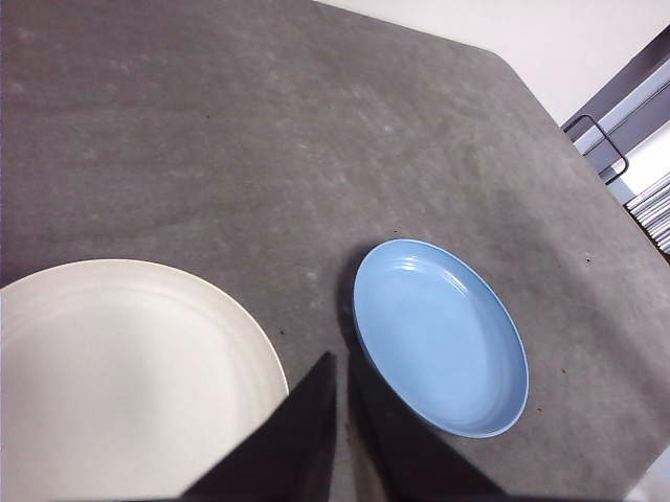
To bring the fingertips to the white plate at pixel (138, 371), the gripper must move 0.133 meters left, 0.110 meters down and 0.156 meters forward.
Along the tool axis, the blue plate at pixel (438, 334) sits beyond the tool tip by 0.295 meters.
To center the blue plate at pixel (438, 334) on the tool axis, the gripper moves 0.090 meters right and 0.163 meters down.
